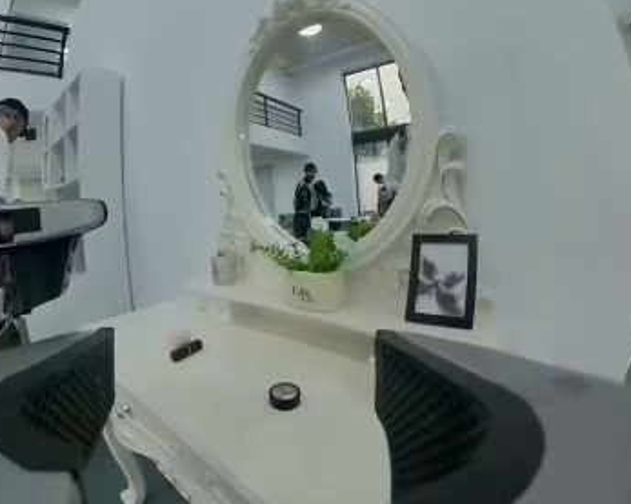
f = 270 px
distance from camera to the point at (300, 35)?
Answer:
About 59.6 cm.
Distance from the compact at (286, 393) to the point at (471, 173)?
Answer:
Roughly 50.1 cm in a straight line.
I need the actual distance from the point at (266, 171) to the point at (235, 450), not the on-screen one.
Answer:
They're about 64.9 cm apart.
